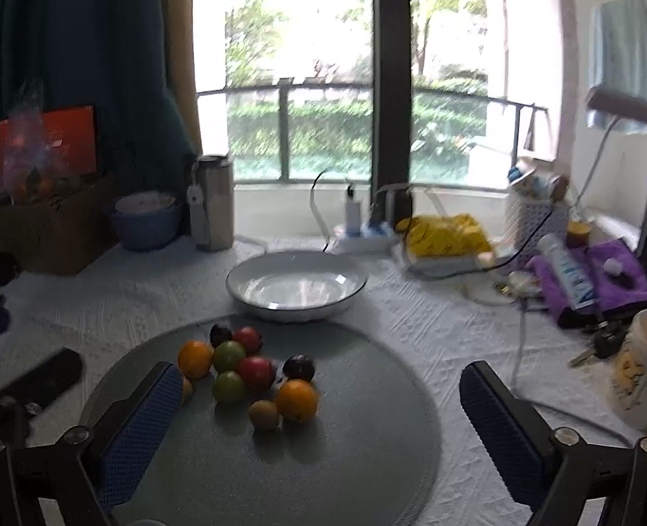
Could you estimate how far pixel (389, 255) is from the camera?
Roughly 0.55 m
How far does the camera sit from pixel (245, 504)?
Roughly 0.18 m
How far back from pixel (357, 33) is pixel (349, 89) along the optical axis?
Roughly 0.30 m
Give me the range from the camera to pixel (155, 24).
Roughly 0.40 m
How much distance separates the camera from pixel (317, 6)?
Roughly 1.48 m
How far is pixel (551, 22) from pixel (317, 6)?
Roughly 1.49 m
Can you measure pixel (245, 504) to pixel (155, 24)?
Roughly 0.63 m
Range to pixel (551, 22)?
Roughly 1.39 m
